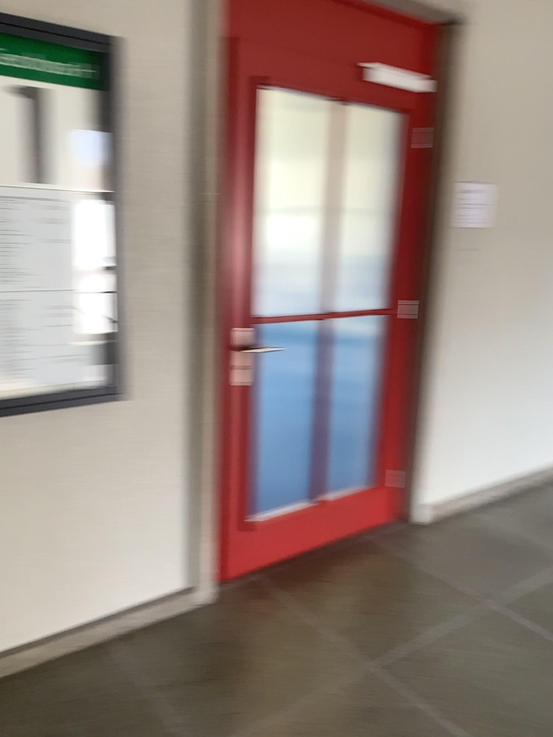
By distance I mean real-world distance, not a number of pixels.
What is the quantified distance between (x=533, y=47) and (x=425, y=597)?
261cm

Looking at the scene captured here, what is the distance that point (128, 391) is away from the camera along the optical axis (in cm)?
223

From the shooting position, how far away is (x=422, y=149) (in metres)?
2.95

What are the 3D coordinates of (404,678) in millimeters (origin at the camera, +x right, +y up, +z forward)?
(429, -1039, 2153)

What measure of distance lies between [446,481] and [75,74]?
2709mm

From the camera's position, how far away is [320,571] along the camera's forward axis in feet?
9.22

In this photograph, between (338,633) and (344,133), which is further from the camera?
(344,133)

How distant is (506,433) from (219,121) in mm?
2452

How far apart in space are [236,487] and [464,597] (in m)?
1.04

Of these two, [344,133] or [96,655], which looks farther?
[344,133]

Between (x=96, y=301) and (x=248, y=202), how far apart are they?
2.39 feet

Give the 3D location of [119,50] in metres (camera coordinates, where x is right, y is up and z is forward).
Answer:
(-0.49, 0.99, 1.98)

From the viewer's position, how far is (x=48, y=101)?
1.88m

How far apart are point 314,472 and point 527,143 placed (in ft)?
6.44

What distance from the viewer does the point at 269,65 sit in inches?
94.0

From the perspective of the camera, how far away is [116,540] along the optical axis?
7.61 ft

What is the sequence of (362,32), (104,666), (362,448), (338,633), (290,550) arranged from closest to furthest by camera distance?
(104,666)
(338,633)
(362,32)
(290,550)
(362,448)

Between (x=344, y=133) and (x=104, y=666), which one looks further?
(x=344, y=133)

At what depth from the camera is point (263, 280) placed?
2.57m

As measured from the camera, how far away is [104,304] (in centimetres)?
209

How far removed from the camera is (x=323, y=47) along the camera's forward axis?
2542mm

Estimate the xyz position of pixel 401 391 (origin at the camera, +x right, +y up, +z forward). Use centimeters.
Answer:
(62, -11, 319)

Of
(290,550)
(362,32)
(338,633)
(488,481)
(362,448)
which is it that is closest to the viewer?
(338,633)
